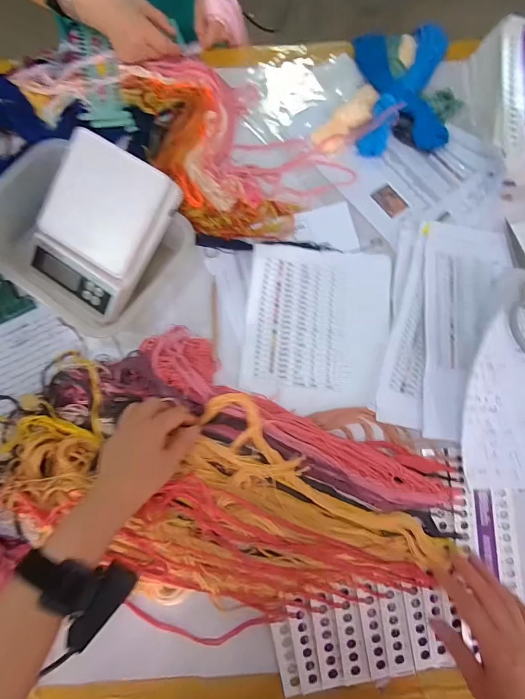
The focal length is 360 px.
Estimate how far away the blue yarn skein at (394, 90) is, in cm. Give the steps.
Edges: (427, 23), (426, 152)
True size ≈ 21.7 cm
Size in the image = √((427 − 426)² + (152 − 23)²) = 129 px
Distance = focal length × true size / size in the image = 360 × 21.7 / 129 = 60.6 cm
